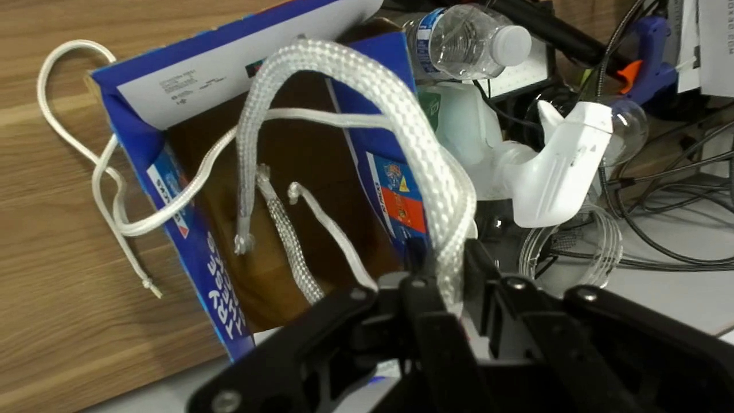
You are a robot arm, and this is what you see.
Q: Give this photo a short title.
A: Gripper with Ropes over an Open Box
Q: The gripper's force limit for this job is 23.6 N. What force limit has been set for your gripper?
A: My gripper's force limit for this job is 23.6 N.
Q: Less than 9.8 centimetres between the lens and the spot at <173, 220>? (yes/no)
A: No.
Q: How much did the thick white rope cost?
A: I can't tell the rope's price from a photo.
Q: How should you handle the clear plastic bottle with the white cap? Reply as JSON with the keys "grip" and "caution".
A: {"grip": "hold gently around the body", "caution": "avoid squeezing hard, as the thin plastic can crumple"}
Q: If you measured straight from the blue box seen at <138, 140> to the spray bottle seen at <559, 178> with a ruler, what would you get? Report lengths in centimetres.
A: 25.9
